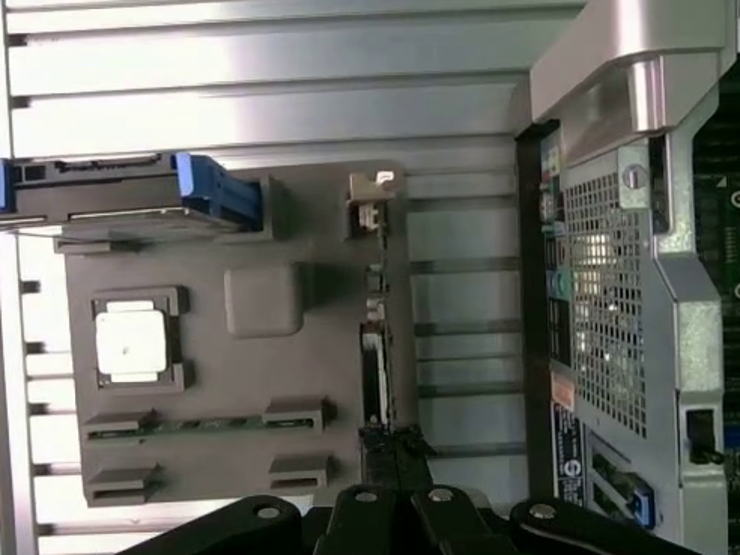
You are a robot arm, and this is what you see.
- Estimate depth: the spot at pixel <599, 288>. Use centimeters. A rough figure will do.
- 28 cm
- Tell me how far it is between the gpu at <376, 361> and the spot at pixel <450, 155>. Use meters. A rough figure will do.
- 0.15 m
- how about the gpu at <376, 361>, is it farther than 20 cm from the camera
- Yes
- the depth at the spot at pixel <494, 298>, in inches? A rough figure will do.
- 15 in
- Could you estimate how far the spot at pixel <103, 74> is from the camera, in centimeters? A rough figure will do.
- 38 cm
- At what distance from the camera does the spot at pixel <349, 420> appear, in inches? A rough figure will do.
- 15 in
